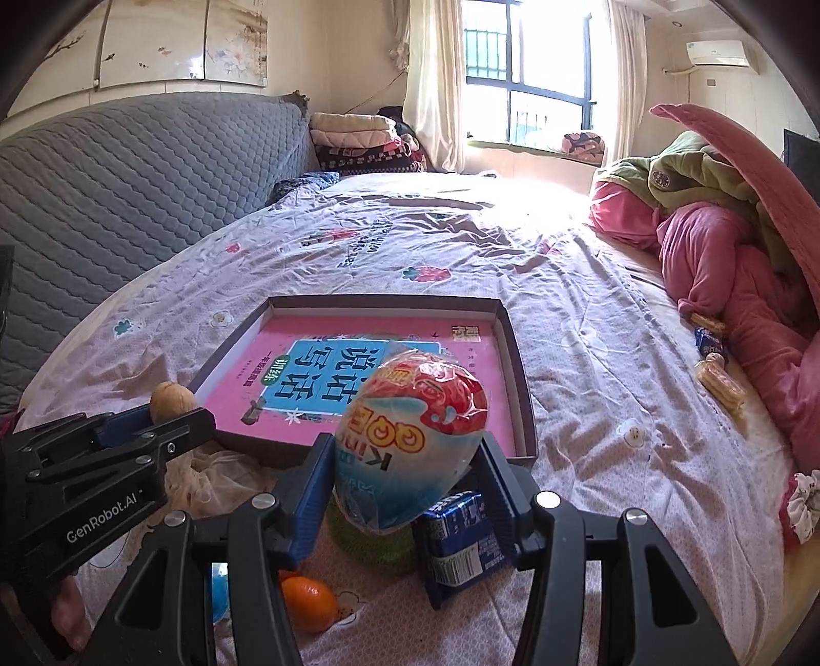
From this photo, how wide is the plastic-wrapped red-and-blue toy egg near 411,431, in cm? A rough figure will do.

approximately 4 centimetres

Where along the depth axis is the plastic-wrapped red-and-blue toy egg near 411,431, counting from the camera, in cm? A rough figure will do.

approximately 9 centimetres

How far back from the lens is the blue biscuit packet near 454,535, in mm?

approximately 140 millimetres

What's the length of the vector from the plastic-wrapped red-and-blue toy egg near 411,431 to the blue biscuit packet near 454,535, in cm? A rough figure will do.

approximately 8 centimetres

